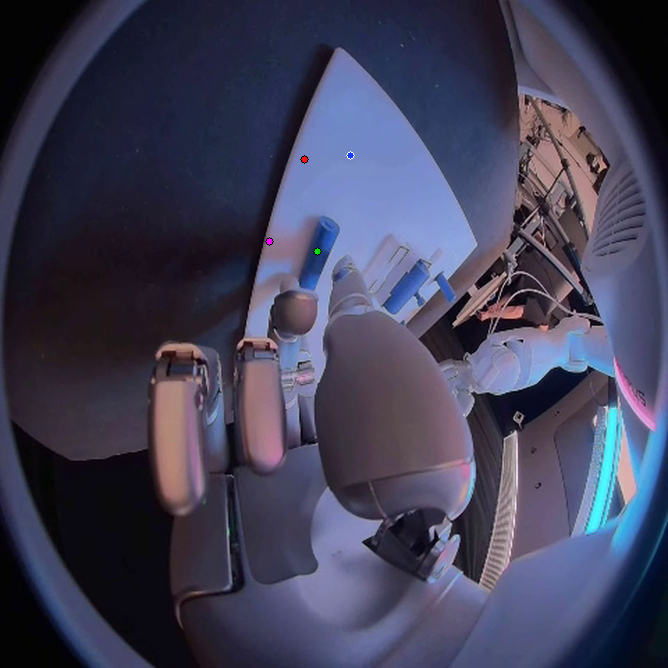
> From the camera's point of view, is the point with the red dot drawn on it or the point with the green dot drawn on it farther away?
point with the green dot drawn on it
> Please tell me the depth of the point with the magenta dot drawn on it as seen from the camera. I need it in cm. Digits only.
11
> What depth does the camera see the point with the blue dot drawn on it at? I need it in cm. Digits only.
9
